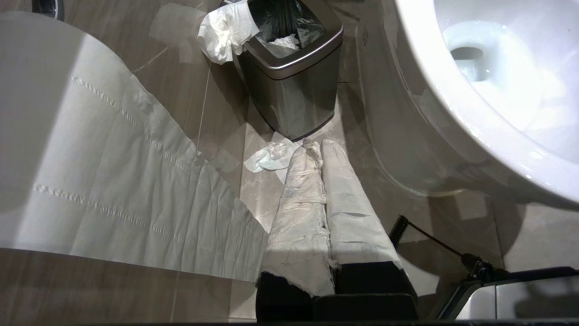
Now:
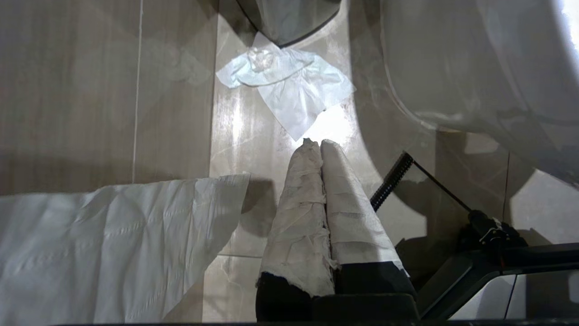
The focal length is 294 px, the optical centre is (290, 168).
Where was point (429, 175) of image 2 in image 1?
[425, 234]
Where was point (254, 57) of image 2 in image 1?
[272, 149]
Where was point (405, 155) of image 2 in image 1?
[400, 217]
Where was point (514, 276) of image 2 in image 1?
[494, 287]
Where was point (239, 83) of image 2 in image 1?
[261, 169]
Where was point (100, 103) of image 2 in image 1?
hidden
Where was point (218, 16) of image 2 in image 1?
[246, 124]
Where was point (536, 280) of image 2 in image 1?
[514, 290]
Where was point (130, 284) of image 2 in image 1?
[201, 224]
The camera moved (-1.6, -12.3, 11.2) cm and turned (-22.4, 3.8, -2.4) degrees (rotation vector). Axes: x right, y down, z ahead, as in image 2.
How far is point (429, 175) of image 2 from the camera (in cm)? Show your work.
In image 1: (425, 234)
Lens distortion: small
Without the rotation = (425, 234) rotated by (22.4, -3.8, 2.4) degrees = (400, 122)
Shift in y = 122 - 175 = -53 px
Pixels from centre = 122 - 168 = -46 px
Depth = (focal length × move down - pixels from centre × move ahead) / shift = (294 × (-12.3) - (-46) × 11.2) / (-53) = (-3616.2 - (-515.2)) / (-53) = -3101 / (-53) = 58.5 cm
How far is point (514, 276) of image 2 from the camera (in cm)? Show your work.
In image 1: (494, 287)
Lens distortion: small
Without the rotation = (494, 287) rotated by (22.4, -3.8, 2.4) degrees = (450, 171)
Shift in y = 171 - 276 = -105 px
Pixels from centre = 171 - 168 = 3 px
Depth = (focal length × move down - pixels from centre × move ahead) / shift = (294 × (-12.3) - 3 × 11.2) / (-105) = (-3616.2 - 33.6) / (-105) = -3649.8 / (-105) = 34.8 cm
